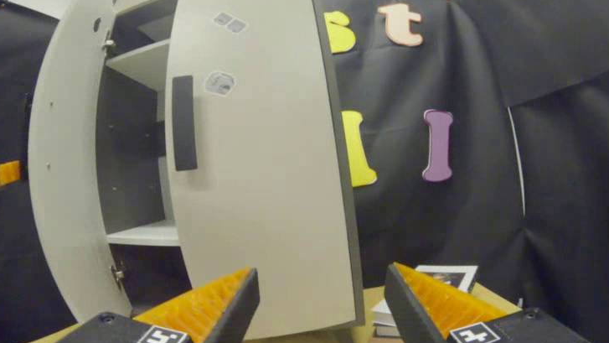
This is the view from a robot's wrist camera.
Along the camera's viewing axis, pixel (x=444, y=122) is 864 millimetres out.
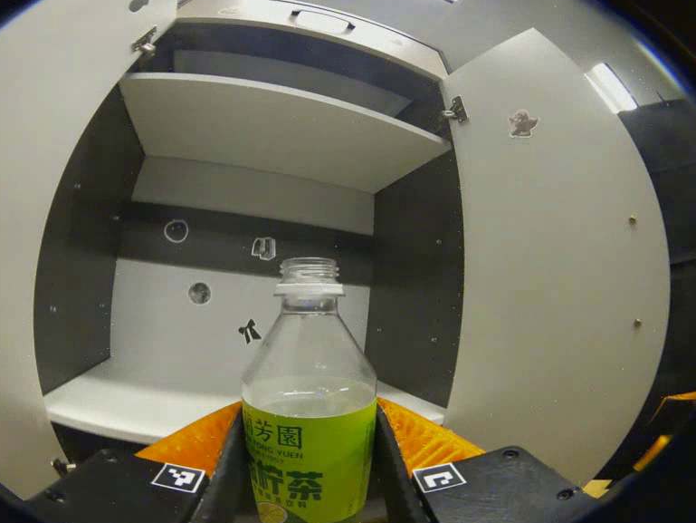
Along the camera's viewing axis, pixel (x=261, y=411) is 93 millimetres out.
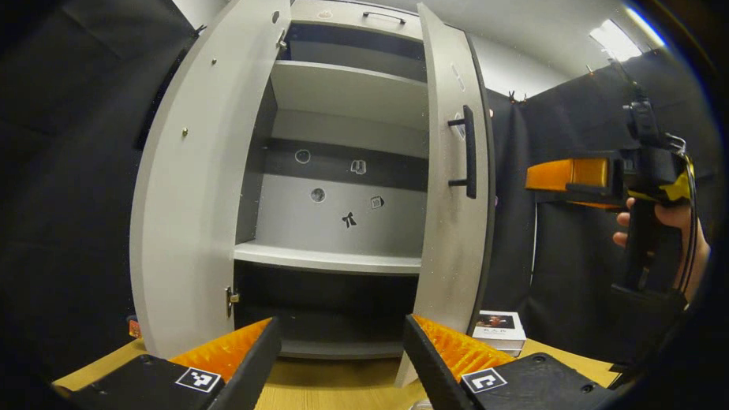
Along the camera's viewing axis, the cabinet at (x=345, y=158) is 680 millimetres out.
